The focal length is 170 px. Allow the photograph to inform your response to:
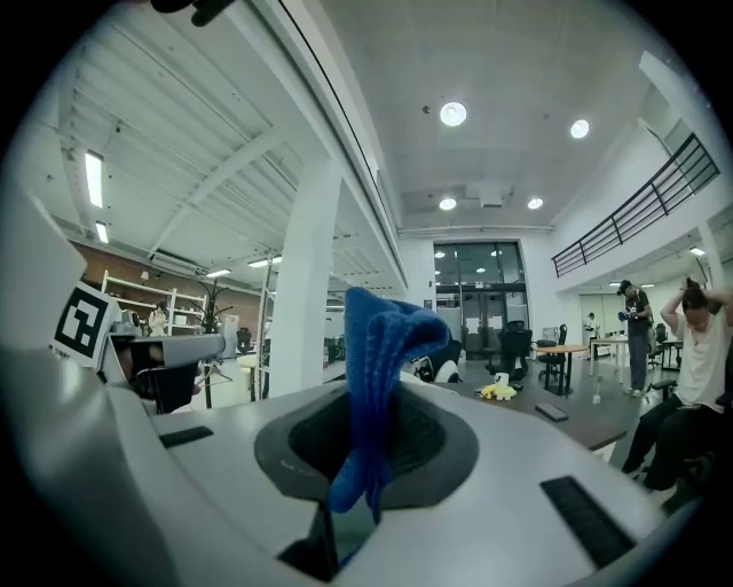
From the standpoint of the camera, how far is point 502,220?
5.142 meters

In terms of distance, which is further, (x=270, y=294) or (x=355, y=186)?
(x=355, y=186)

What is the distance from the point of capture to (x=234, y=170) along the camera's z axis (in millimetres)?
1124

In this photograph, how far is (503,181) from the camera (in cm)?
413.9

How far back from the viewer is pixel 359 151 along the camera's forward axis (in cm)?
141.0

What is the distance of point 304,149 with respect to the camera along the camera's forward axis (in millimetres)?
1045

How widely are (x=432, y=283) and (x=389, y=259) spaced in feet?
10.713

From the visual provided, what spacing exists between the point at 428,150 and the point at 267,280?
17.330ft

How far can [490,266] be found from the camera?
5580 millimetres

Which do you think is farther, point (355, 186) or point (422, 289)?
point (422, 289)

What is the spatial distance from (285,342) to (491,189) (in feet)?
21.012

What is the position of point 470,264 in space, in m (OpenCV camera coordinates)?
(3.677, -1.127, 5.868)

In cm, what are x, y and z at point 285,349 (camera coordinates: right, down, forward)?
(-47.2, 30.1, 87.1)

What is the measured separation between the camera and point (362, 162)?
1503mm

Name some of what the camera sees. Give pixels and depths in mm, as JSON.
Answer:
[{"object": "cloth", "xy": [376, 378], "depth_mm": 88}]

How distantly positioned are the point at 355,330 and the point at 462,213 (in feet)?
23.181

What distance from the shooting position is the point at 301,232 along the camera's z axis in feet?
3.282

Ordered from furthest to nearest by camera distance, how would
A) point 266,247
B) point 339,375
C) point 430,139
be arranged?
1. point 430,139
2. point 266,247
3. point 339,375
